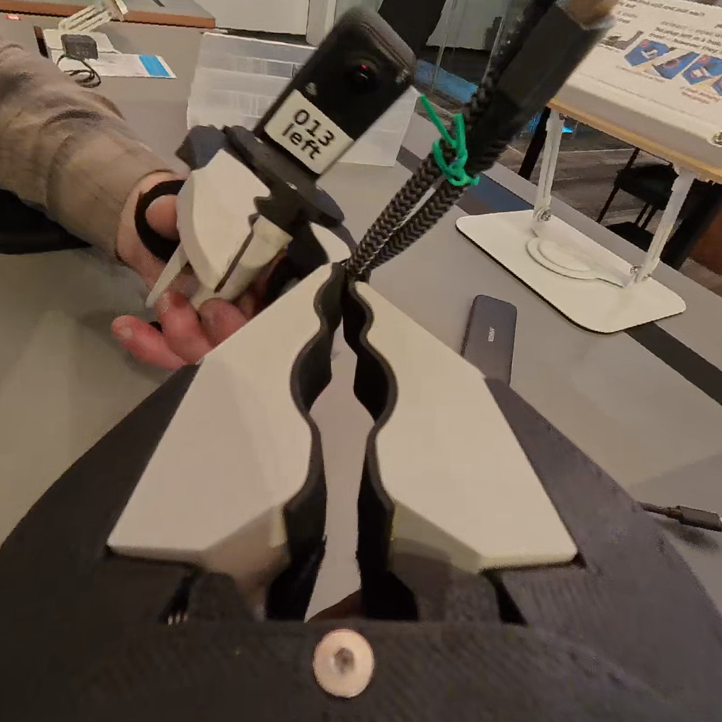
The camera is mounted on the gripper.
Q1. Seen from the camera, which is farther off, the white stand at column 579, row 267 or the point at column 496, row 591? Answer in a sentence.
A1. Of the two, the white stand at column 579, row 267 and the point at column 496, row 591, the farther is the white stand at column 579, row 267.

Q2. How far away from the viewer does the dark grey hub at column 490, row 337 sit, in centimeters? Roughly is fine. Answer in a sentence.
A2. Looking through the camera, the dark grey hub at column 490, row 337 is about 41 cm away.

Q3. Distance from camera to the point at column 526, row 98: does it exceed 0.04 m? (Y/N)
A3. Y.

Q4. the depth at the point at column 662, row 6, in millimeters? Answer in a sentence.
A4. The point at column 662, row 6 lies at roughly 440 mm from the camera.

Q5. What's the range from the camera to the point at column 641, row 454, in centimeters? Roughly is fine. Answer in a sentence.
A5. The z-distance from the camera to the point at column 641, row 454 is 36 cm.

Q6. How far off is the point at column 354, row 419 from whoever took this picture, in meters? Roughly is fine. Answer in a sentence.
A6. The distance from the camera to the point at column 354, row 419 is 0.34 m.

